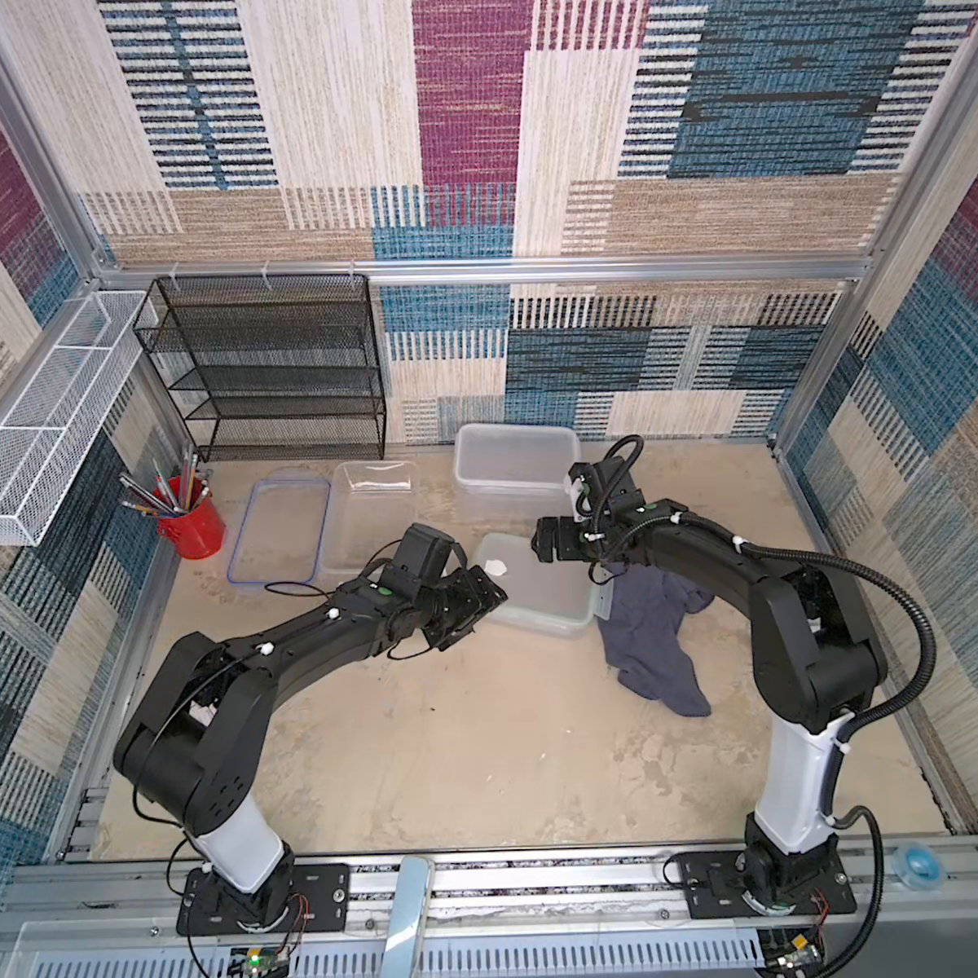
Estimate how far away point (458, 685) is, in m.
0.926
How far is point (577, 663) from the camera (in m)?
0.943
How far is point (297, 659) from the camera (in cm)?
53.2
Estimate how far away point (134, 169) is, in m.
0.840
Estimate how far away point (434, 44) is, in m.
0.734
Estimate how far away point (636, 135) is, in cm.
82.1
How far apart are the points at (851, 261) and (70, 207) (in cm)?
115.2
